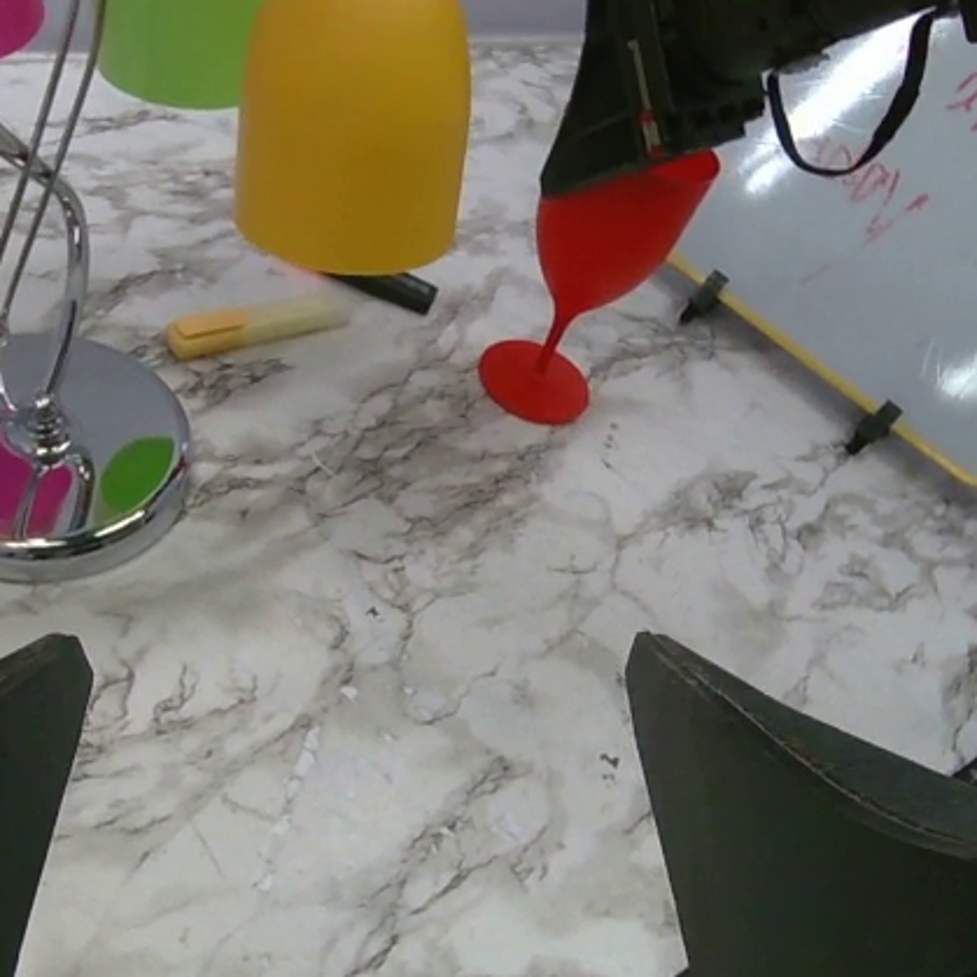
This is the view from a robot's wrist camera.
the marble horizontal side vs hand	left
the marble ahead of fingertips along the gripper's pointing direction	0.065 meters
